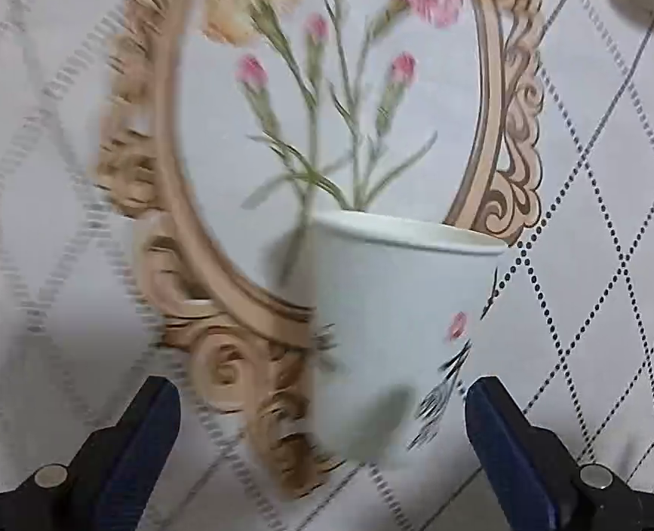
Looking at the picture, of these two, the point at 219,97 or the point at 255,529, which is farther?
the point at 255,529

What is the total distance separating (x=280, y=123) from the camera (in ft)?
0.564

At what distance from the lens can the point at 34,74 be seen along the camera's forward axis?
158mm

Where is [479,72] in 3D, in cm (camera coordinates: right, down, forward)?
(6.5, -8.1, 17.7)

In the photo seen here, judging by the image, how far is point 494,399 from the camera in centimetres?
10.4

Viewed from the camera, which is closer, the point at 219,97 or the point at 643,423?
the point at 219,97

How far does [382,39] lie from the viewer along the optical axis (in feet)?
0.563

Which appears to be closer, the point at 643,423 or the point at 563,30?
the point at 563,30

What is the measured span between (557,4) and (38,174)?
0.248m

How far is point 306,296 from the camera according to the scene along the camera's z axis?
18.1 centimetres

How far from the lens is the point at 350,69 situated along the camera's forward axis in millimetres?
172

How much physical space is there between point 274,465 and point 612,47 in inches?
10.12

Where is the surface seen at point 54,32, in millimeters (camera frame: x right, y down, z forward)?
(-118, -101, 157)

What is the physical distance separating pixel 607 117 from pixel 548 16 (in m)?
0.056

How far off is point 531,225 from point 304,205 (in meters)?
0.098

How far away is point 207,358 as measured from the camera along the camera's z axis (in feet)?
0.589

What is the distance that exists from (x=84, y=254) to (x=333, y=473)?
141 mm

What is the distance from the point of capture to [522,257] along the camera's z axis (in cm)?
18.8

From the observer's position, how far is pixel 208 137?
0.170 meters

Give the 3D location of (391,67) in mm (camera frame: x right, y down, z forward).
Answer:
(26, -80, 173)
